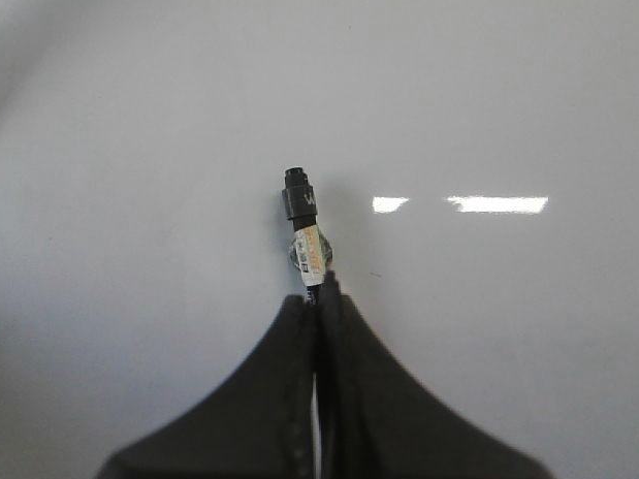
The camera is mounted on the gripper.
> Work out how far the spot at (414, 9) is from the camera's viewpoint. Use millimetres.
370mm
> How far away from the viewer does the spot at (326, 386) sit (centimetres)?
9.9cm
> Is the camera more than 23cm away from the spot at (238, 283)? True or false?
true
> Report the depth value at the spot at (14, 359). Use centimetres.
37.1cm
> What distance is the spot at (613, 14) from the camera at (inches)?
14.3in
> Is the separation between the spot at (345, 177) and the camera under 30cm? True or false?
false
